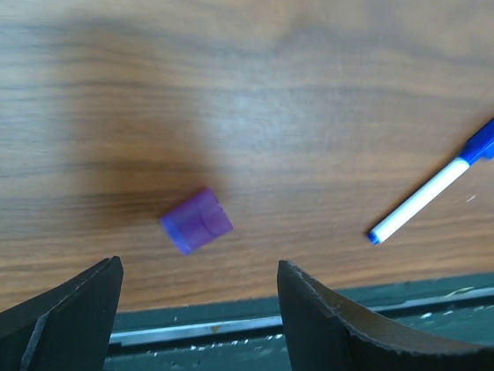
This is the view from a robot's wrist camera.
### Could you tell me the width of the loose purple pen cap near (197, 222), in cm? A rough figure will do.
3 cm.

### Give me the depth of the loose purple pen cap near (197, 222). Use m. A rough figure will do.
0.17 m.

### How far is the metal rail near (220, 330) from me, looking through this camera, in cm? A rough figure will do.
24 cm.

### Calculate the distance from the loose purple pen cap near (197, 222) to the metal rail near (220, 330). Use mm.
102 mm.

